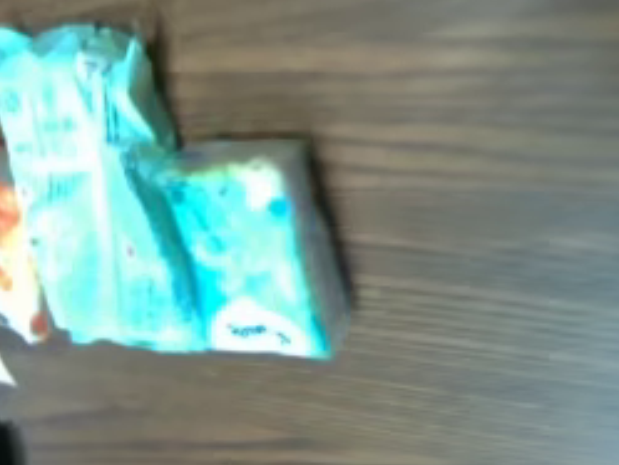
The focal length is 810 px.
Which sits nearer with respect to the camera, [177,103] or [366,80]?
[366,80]

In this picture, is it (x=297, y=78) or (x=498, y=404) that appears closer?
(x=297, y=78)

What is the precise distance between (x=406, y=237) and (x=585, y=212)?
0.06 metres

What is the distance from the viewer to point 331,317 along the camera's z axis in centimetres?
28.1

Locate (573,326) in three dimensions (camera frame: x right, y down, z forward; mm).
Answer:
(86, 30, 258)

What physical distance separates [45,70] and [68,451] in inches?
8.59

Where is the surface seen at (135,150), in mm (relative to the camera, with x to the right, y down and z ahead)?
(-59, -29, 283)

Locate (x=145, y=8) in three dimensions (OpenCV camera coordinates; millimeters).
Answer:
(-57, -79, 283)

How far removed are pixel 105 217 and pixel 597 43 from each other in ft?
0.60

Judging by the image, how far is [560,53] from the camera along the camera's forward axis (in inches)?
8.64

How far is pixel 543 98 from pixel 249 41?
10.0cm

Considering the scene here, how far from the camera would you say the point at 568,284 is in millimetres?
251

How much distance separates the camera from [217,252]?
27.4 centimetres

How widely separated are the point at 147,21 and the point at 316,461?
0.19 m

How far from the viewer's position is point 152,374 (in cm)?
37.0

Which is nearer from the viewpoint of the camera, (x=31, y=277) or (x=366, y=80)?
(x=366, y=80)

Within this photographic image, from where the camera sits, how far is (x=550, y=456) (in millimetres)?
285

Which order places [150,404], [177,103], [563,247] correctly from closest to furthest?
1. [563,247]
2. [177,103]
3. [150,404]

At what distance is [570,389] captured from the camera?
0.27 m

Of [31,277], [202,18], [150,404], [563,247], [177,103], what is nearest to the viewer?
[563,247]

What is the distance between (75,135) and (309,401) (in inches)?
5.38

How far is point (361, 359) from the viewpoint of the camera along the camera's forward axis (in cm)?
30.7

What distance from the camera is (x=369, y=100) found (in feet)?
0.84
